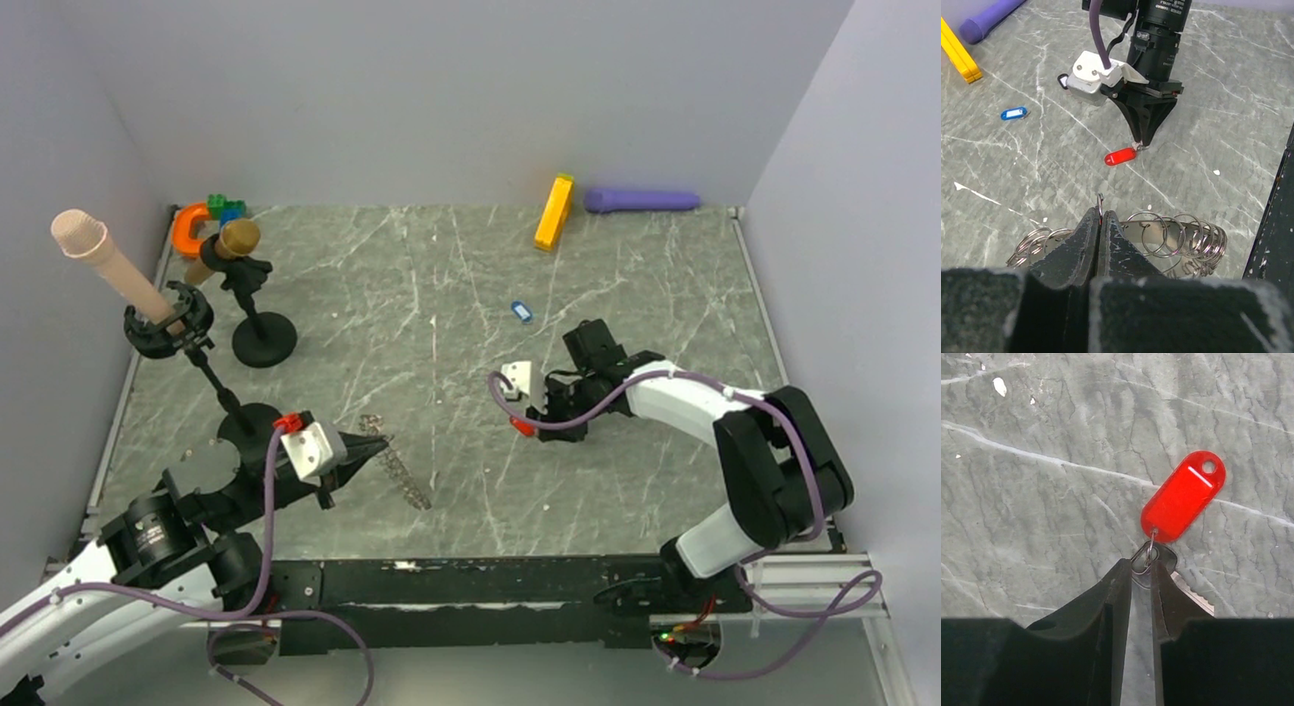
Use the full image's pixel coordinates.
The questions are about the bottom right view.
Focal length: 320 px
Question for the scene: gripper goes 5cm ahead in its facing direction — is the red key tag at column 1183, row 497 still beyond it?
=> No
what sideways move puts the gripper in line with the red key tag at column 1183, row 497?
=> Right 2.1cm
